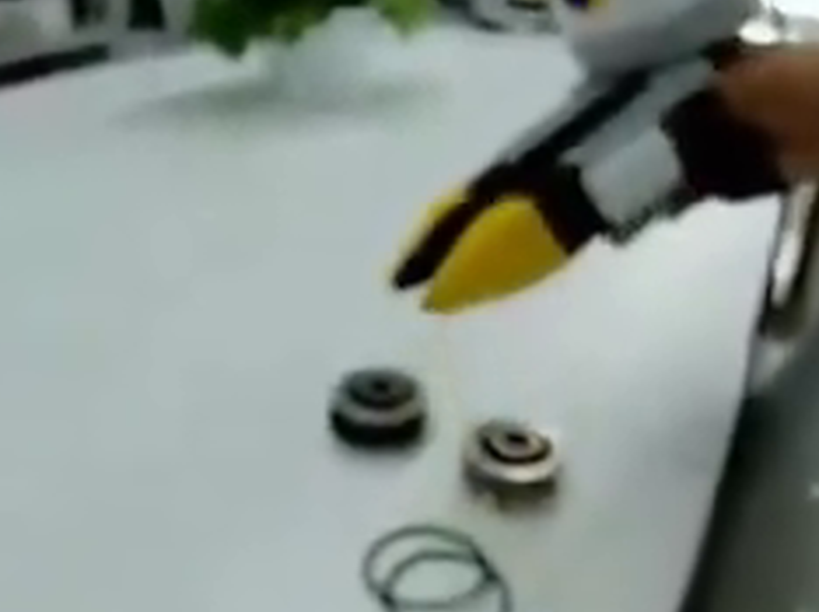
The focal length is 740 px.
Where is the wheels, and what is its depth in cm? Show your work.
Position in the image: (376, 410)
Edge pixels: (330, 409), (425, 409)
Size in pixels = 425 − 330 = 95 px
True size ≈ 4.0 cm
Distance = focal length × true size ÷ size in pixels = 740 × 4.0 ÷ 95 = 31.2 cm
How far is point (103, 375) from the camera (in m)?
0.367
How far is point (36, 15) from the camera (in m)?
2.310
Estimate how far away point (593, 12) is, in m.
0.259
